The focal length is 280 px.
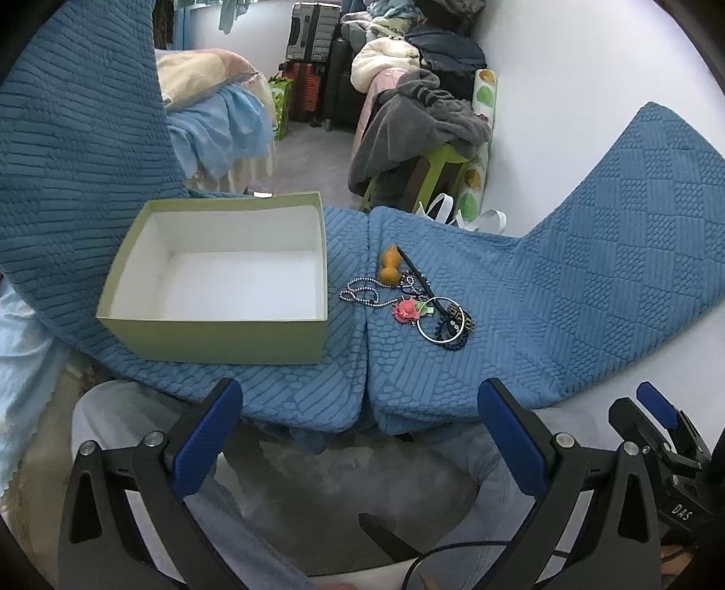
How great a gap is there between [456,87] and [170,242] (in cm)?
115.0

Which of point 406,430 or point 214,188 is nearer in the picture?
point 406,430

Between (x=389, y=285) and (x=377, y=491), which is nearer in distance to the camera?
(x=389, y=285)

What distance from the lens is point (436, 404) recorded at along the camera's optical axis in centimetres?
32.5

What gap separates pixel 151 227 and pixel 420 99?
31.88 inches

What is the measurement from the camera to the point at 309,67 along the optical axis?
120.1cm

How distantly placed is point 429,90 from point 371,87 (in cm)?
48.1

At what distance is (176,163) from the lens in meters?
0.370

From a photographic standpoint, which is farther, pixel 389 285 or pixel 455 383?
pixel 389 285

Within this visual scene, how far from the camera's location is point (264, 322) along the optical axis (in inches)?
8.66

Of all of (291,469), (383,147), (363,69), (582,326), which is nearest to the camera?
(582,326)

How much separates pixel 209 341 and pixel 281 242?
189 mm

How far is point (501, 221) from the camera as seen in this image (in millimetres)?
622

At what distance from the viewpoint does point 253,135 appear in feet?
2.082

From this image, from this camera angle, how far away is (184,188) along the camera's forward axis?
412 millimetres

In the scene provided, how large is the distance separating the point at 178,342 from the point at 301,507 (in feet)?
1.795

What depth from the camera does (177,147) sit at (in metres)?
0.380

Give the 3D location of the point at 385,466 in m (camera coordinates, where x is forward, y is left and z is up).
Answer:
(0.624, -0.061, -0.441)

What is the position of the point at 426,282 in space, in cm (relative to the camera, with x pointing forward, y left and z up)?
(42.8, -10.1, 2.0)

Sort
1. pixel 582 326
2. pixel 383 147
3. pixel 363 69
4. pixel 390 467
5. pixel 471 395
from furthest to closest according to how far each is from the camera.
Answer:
1. pixel 363 69
2. pixel 383 147
3. pixel 390 467
4. pixel 582 326
5. pixel 471 395

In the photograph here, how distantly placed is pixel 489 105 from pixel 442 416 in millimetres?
1104

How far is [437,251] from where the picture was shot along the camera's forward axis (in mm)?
478

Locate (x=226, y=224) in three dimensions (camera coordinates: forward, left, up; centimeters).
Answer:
(33.2, 18.0, 9.4)
